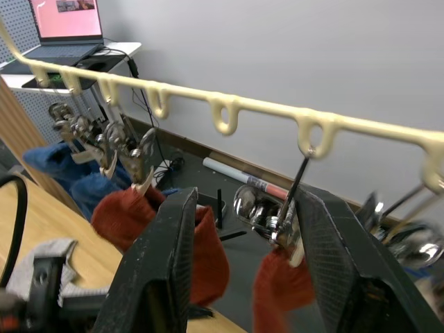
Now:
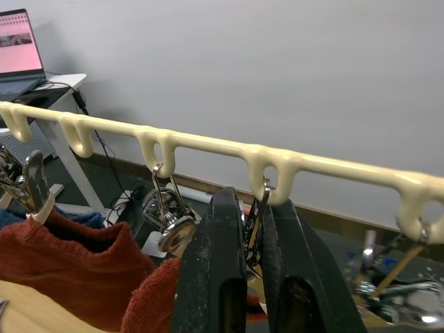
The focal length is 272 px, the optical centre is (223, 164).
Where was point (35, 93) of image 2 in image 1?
[95, 58]
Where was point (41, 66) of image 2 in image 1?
[101, 33]
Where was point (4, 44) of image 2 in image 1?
[69, 9]
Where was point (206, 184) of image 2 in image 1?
[241, 163]
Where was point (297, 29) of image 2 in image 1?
[364, 11]
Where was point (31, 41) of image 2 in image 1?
[94, 7]
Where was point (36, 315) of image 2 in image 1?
[99, 256]
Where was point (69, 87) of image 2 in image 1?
[124, 55]
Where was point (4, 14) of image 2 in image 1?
out of view
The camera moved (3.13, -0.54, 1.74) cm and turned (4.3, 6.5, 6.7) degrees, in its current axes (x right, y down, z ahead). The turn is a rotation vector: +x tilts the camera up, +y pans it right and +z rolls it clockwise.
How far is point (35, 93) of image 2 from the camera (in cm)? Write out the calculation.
Match in image 1: (95, 58)
Lens distortion: small
With the camera's turn undone = (95, 58) rotated by (-4.3, -6.5, -6.7) degrees = (48, 93)
Disparity in x = 48 - 35 = 13 px
Pixels from centre = 48 - 223 = -175 px
Depth = (focal length × move right - pixels from centre × move ahead) / disparity = (272 × 3.13 - (-175) × 1.74) / 13 = (851.36 - (-304.5)) / 13 = 1155.86 / 13 = 88.9 cm
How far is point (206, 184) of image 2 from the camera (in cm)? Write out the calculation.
Match in image 1: (241, 163)
Lens distortion: small
With the camera's turn undone = (241, 163) rotated by (-4.3, -6.5, -6.7) degrees = (211, 183)
Disparity in x = 211 - 206 = 5 px, too small to triangulate
Depth ≈ 123.3 cm
